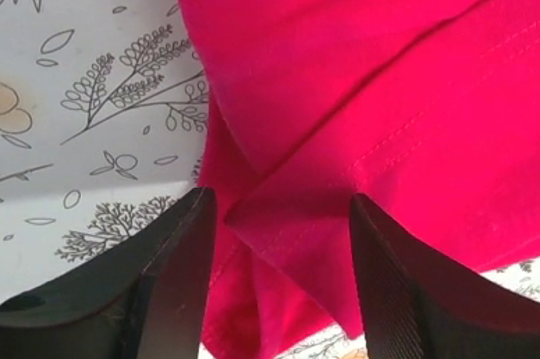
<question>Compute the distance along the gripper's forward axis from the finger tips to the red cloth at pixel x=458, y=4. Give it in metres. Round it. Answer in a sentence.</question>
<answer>Projected onto the approach axis, the distance from the fingertips to the red cloth at pixel x=458, y=4 comes to 0.02 m.</answer>
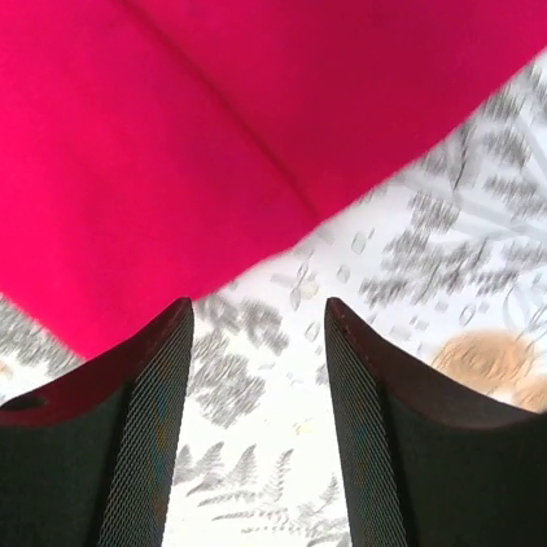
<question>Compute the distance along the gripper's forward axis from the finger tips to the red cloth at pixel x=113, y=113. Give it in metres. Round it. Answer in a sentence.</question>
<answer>Projected onto the approach axis, the distance from the fingertips to the red cloth at pixel x=113, y=113 comes to 0.06 m.</answer>
